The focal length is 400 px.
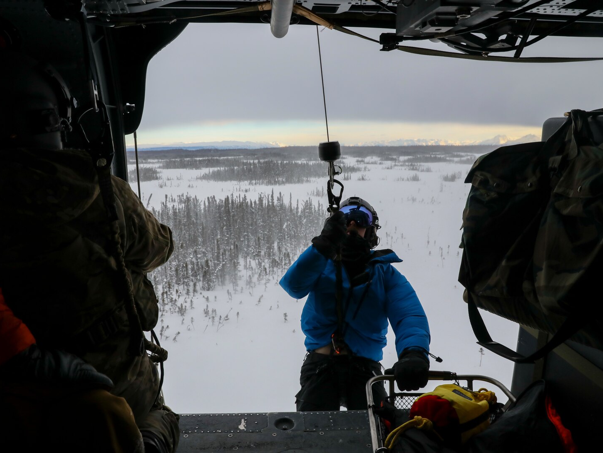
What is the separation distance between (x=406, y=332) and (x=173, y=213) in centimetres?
228

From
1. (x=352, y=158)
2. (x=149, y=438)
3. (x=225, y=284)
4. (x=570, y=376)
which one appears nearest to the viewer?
(x=149, y=438)

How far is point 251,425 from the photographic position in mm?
2109

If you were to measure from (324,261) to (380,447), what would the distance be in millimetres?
981

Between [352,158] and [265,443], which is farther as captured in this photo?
[352,158]

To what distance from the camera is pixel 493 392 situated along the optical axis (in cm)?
168

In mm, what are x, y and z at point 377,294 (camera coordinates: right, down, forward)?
(436, 391, 2301)

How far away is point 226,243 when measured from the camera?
12.3ft

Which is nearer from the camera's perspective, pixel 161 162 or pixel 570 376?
pixel 570 376

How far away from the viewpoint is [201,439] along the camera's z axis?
2.01 m

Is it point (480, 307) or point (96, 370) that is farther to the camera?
point (480, 307)

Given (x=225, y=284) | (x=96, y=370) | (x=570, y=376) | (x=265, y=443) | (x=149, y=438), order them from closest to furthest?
(x=96, y=370)
(x=149, y=438)
(x=570, y=376)
(x=265, y=443)
(x=225, y=284)

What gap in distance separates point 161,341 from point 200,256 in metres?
0.79

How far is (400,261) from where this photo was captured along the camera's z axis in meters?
2.26

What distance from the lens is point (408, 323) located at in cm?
214

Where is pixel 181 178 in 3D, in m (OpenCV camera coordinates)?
(-1.10, -0.44, 3.63)

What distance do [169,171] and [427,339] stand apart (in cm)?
263

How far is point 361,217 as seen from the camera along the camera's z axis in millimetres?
2274

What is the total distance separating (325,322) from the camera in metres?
2.35

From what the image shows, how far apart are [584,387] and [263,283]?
2.54m

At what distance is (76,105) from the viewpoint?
61.2 inches

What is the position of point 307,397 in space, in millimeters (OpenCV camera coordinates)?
(34, 974, 2261)

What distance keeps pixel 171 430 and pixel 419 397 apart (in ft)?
3.18
